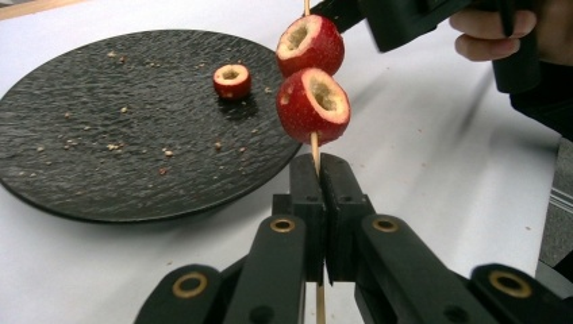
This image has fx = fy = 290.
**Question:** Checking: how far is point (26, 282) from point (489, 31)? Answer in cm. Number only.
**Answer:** 28.1

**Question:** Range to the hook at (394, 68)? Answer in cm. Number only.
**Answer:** hook not visible

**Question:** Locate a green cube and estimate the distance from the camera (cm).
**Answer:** not in view

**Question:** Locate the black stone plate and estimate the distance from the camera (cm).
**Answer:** (102, 135), 19.5 centimetres

